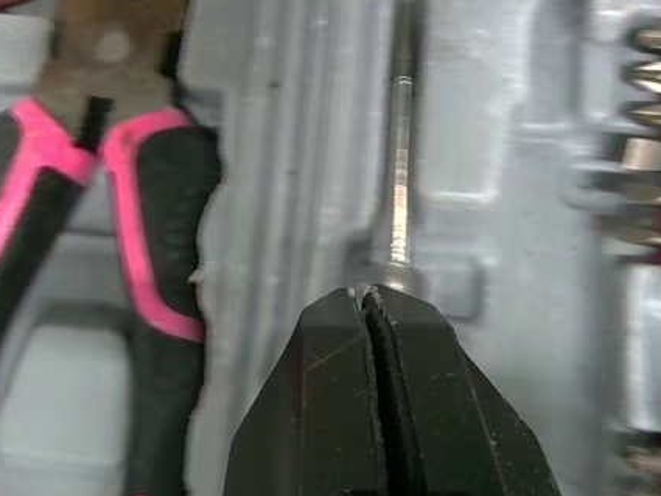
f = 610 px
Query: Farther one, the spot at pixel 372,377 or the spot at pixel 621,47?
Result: spot at pixel 621,47
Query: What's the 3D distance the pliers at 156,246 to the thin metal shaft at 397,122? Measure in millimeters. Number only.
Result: 49
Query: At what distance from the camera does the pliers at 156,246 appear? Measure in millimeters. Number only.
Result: 106
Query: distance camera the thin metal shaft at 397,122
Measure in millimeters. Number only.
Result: 115
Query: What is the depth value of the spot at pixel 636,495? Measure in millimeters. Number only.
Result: 103
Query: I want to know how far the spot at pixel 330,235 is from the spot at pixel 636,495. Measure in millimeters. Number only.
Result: 67
